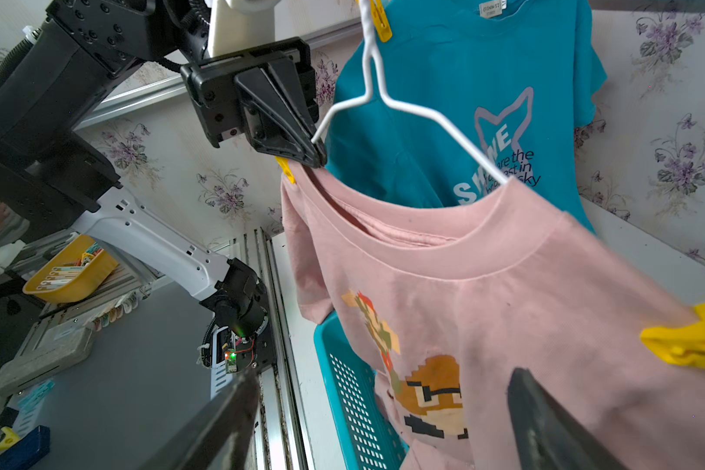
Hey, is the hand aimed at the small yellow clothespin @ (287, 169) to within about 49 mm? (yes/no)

No

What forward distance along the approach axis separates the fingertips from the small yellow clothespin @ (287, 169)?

8 in

